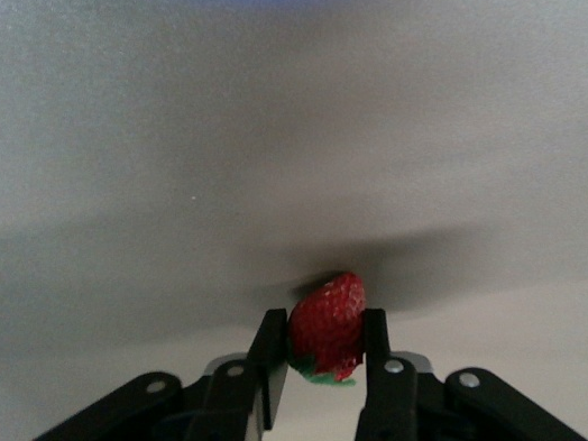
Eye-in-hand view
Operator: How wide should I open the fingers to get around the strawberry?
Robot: 2.5 cm.
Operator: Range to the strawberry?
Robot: 14.3 cm.
